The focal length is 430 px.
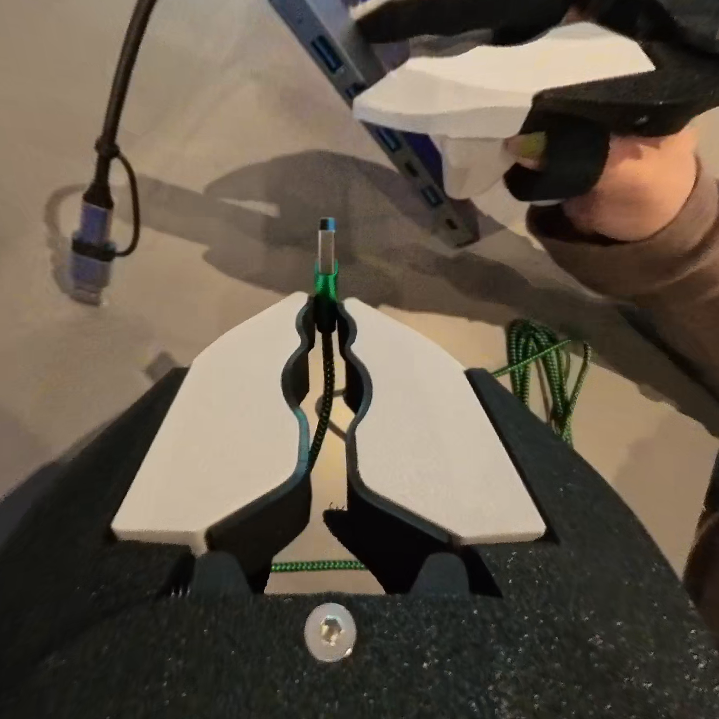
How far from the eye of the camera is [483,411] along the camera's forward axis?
0.283ft

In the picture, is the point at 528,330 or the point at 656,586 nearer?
the point at 656,586

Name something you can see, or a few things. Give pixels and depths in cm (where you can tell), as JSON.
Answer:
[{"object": "loose connector", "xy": [93, 241], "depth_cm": 16.3}, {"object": "hub", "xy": [317, 22], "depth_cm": 12.4}, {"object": "green braided cable", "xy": [520, 355]}]

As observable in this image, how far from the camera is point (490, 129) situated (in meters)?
0.141

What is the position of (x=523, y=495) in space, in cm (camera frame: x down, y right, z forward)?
(2.1, 2.5, 7.1)

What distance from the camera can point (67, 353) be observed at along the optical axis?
0.184m

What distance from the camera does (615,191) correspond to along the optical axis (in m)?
0.187

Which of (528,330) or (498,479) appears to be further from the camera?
(528,330)

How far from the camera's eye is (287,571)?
0.197 m

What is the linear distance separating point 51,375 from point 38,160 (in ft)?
0.357

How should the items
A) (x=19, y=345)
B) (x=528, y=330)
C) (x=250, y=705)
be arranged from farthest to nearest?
(x=528, y=330) → (x=19, y=345) → (x=250, y=705)

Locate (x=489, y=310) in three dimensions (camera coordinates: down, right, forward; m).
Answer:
(-0.032, 0.081, 0.277)

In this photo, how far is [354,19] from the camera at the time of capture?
0.476 ft

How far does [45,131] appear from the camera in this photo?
0.660ft

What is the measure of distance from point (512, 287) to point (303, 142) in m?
0.162

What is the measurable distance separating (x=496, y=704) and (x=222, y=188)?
241 millimetres

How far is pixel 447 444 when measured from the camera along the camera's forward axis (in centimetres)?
7.9

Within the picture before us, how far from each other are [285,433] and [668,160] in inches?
7.82
